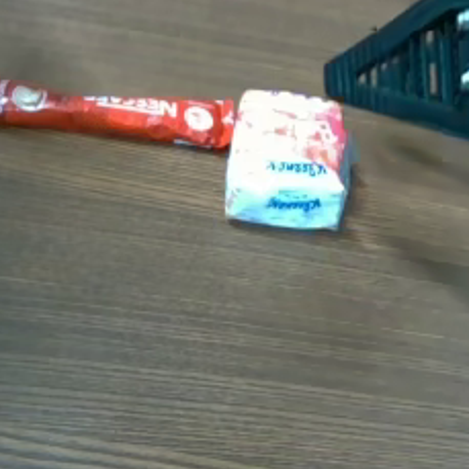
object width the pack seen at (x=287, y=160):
0.059 metres
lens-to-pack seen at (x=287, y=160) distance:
0.302 metres
